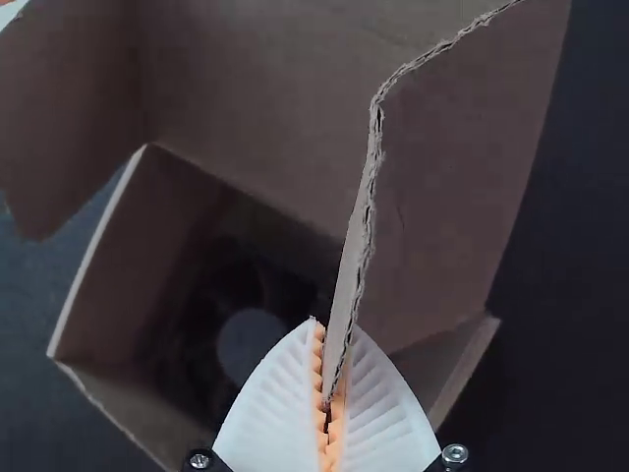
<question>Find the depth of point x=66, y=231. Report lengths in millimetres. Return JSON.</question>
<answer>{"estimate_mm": 367}</answer>
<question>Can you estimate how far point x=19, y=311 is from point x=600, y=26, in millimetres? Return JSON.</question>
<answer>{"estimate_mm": 475}</answer>
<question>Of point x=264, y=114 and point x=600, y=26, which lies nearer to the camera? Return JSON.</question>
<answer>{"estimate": "point x=264, y=114"}</answer>
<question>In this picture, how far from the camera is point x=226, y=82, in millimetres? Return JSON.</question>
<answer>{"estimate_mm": 206}</answer>
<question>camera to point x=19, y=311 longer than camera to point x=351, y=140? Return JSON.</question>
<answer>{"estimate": true}</answer>
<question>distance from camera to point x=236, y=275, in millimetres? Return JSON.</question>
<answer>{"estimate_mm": 292}</answer>
